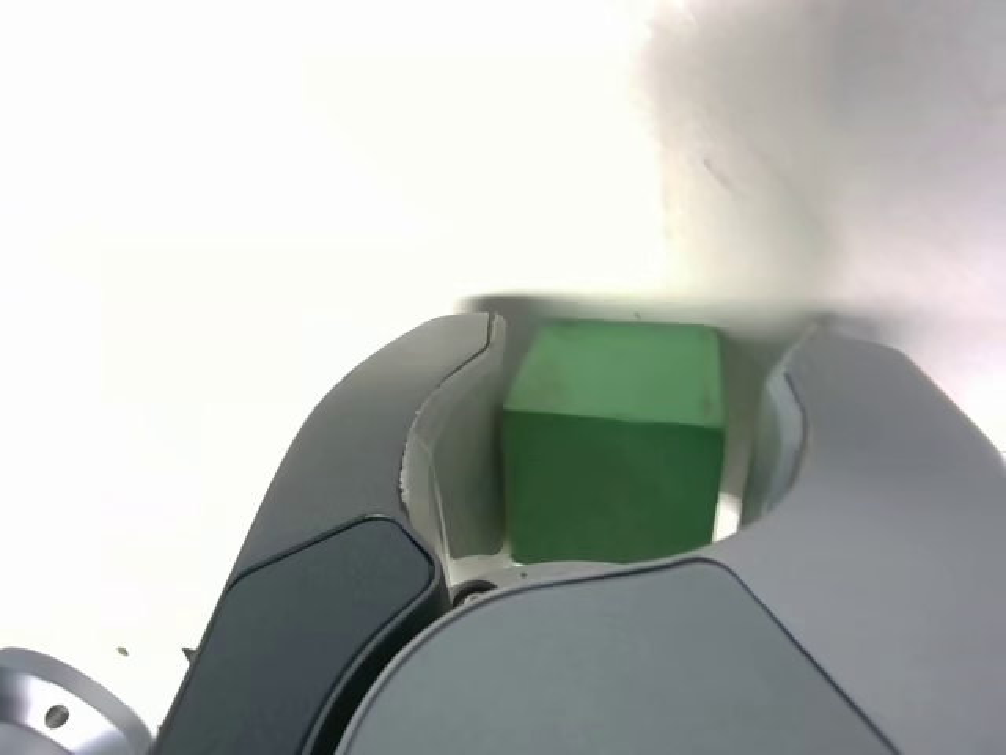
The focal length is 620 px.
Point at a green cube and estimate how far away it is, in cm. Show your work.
Location: (613, 409)
Endpoints: (503, 441), (723, 441)
Span in the image = 723 − 503 = 220 px
Actual span ≈ 3.8 cm
Depth = focal length × actual span ÷ span in the image = 620 × 3.8 ÷ 220 = 10.7 cm
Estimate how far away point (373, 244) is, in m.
0.145
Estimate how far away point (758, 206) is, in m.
0.119
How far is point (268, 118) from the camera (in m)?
0.136
